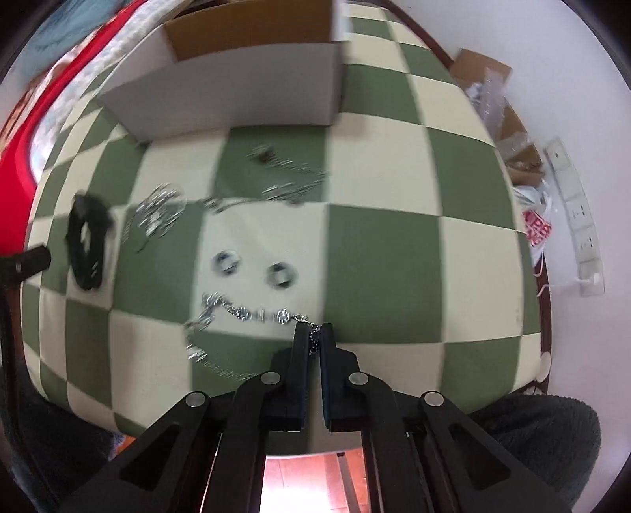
Input: Which is nearest the camera out of the surface at <499, 337> and the surface at <142, 139>?
Output: surface at <499, 337>
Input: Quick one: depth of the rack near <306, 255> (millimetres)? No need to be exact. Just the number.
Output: Not found
Input: Estimate the distance between the camera and the checkered tabletop near <394, 253>. I need it in millimetres. No need to be exact. Just the number.
Output: 139
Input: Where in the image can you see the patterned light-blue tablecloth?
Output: Not in the image
